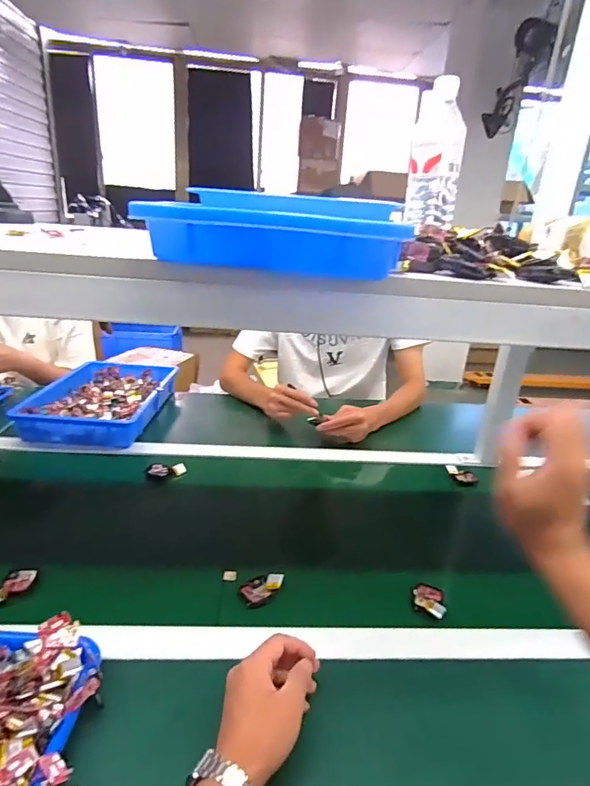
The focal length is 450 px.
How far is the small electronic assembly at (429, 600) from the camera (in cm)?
59.3
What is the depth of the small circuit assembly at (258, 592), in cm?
59.7
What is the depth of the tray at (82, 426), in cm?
101.8
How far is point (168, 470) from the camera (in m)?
0.833
